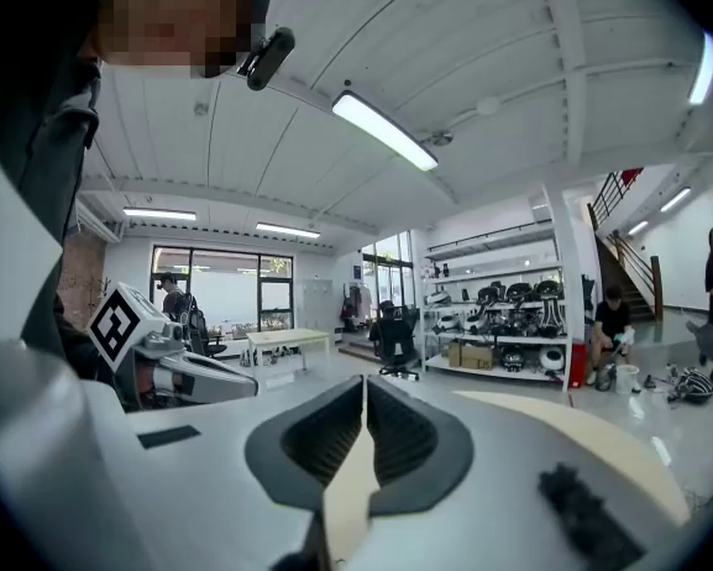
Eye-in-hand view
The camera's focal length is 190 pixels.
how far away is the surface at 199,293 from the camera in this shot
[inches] ~144.5 in.
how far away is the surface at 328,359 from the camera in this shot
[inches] ~100.8 in.
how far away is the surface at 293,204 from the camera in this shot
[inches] ~120.6 in.
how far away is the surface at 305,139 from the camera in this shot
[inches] ~66.6 in.
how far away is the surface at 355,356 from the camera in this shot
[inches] ~155.9 in.
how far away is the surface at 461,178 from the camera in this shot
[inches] ~92.9 in.
